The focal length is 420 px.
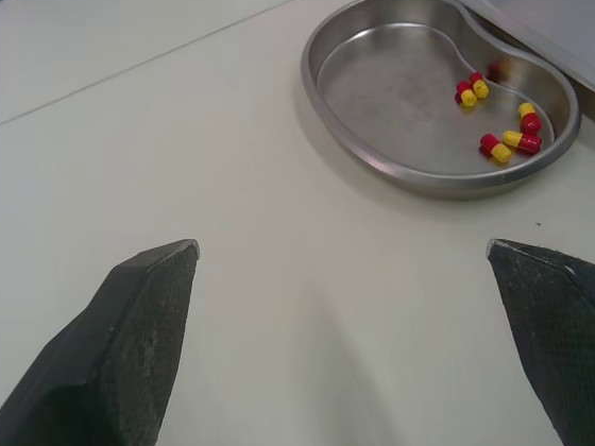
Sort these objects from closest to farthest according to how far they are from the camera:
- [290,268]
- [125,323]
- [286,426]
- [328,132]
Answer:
[125,323] → [286,426] → [290,268] → [328,132]

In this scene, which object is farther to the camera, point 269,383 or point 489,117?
point 489,117

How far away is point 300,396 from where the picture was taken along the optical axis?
0.564 ft

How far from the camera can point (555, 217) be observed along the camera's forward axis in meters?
0.188

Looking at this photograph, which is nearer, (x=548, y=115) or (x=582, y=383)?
(x=582, y=383)

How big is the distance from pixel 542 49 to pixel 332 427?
222 mm

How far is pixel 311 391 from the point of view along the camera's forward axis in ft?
0.566

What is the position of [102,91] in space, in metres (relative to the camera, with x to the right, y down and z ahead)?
(-0.153, -0.104, 0.330)

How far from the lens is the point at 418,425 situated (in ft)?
0.512

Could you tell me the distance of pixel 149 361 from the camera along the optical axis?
71mm

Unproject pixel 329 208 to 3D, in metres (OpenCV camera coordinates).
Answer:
(0.018, -0.007, 0.217)

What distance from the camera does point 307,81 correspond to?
250 millimetres

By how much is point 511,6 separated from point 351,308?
24.5 cm

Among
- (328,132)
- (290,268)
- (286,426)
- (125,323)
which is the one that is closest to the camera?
(125,323)

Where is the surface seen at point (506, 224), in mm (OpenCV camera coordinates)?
(98, 1, 191)

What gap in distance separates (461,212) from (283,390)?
0.116 meters

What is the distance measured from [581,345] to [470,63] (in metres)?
0.226

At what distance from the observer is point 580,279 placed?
0.069 meters

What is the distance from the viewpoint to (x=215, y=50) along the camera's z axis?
1.068 ft

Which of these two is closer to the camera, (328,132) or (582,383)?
(582,383)

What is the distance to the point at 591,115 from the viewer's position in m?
0.214

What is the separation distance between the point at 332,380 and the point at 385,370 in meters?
0.022

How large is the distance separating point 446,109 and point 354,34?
0.095 meters
